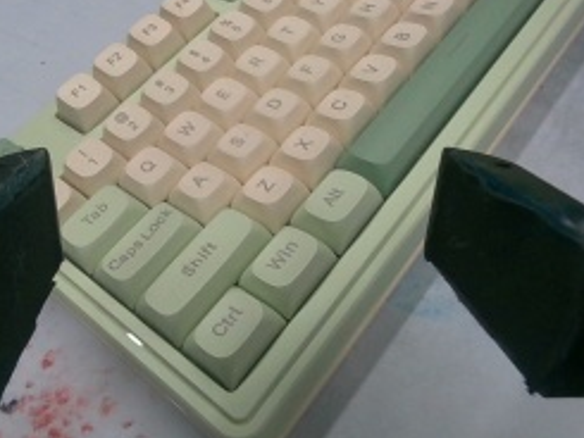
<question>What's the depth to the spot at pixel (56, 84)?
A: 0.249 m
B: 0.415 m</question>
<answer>A</answer>
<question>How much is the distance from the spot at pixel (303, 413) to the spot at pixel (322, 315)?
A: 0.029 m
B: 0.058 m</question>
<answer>A</answer>
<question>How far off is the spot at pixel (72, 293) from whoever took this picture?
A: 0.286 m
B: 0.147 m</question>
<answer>B</answer>
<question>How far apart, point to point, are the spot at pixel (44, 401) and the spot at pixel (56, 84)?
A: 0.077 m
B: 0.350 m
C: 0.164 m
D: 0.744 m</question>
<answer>C</answer>
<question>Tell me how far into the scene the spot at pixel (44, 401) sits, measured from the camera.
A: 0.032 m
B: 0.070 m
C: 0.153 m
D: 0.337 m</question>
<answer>C</answer>
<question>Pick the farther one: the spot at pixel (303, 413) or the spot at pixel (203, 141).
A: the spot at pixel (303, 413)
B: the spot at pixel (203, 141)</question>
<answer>B</answer>
